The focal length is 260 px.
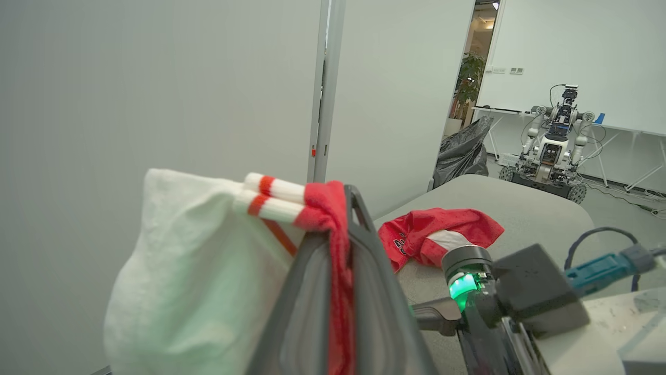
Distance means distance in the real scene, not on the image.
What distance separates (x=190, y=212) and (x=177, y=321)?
0.130 ft

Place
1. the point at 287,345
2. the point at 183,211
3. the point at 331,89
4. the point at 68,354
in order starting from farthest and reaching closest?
1. the point at 331,89
2. the point at 68,354
3. the point at 183,211
4. the point at 287,345

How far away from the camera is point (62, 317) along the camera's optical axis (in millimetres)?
404

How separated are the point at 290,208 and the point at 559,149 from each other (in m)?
2.590

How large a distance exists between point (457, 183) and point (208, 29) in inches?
38.12

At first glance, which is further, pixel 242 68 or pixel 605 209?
pixel 605 209

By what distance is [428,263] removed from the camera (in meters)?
0.472

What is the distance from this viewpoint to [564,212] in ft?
2.733

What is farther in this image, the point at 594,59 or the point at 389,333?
the point at 594,59

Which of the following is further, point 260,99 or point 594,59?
point 594,59

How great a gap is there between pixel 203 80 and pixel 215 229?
48.3 centimetres

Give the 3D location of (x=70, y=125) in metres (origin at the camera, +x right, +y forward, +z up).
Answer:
(-0.383, 0.350, 0.077)

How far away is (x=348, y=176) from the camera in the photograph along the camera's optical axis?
90.6 centimetres

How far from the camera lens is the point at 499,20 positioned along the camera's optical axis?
3.229 metres

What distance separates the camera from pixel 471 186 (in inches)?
38.87

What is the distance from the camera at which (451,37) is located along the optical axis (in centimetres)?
116.3

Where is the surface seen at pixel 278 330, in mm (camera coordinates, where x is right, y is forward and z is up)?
(-12, 54, -32)

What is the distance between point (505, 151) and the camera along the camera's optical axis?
3.388m

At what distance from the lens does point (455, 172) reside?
152.6 centimetres

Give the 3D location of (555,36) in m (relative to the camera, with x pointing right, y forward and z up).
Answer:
(2.544, 2.792, 1.637)

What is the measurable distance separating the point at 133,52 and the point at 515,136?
3949mm

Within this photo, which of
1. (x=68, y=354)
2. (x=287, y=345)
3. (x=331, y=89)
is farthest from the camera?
(x=331, y=89)

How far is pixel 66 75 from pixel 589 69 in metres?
4.012
